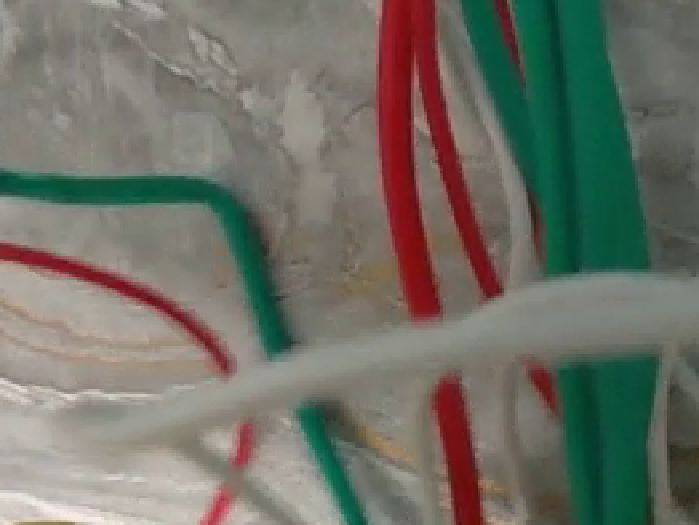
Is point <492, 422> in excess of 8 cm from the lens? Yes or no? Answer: Yes
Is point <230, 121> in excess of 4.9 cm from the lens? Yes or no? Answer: Yes
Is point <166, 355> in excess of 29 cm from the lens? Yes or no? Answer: No
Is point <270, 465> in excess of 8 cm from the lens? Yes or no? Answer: Yes
